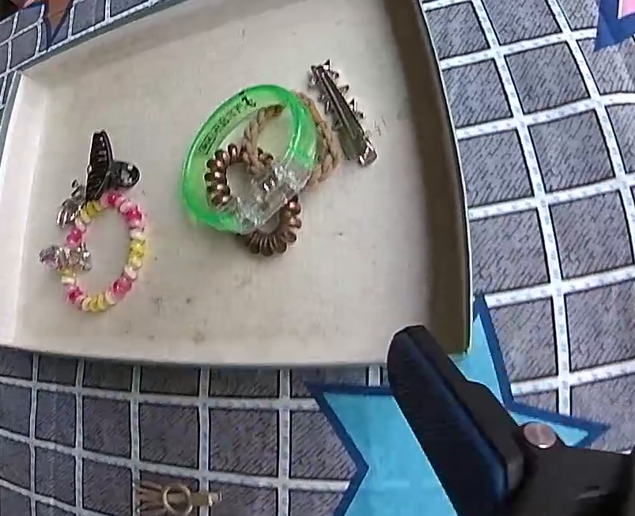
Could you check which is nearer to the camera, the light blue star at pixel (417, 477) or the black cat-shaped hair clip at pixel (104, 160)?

the light blue star

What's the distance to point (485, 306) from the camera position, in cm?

roughly 20.9 centimeters

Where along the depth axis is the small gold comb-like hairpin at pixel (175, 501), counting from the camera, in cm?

roughly 22.8 centimeters

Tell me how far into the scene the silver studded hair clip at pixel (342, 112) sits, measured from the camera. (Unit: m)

roughly 0.234 meters

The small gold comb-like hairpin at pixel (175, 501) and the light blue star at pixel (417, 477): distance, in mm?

roughly 123 millimeters

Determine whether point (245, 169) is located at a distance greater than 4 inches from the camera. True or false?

true

